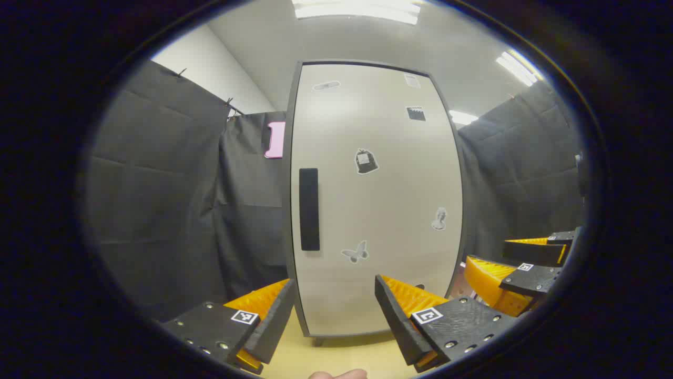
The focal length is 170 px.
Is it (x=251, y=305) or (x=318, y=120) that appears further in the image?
(x=318, y=120)

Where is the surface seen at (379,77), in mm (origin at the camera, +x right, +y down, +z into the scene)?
(114, -333, 327)

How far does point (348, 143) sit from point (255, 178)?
84.2 cm

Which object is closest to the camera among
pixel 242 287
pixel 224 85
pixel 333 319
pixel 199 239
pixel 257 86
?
pixel 333 319

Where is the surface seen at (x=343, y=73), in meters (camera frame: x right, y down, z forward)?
(0.022, -0.341, 0.327)

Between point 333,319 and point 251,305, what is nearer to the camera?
point 251,305

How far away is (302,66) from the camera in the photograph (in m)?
0.329

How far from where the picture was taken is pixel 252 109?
180.9 centimetres

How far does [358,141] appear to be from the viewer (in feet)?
1.027

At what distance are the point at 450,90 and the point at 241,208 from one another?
3.200 m

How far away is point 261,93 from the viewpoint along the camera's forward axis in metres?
2.002

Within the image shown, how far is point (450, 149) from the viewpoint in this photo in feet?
1.039

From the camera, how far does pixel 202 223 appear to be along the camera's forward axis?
745 mm

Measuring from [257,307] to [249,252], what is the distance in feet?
3.158

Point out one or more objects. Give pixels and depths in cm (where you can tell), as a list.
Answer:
- tall pale-grey cabinet door (376,200): 30.8 cm
- clapperboard (416,114): 32.1 cm
- butterfly (357,254)
- light wooden bench (346,355)

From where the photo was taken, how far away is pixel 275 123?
107.3 cm

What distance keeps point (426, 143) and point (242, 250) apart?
107.3 cm

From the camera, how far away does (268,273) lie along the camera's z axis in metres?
0.860
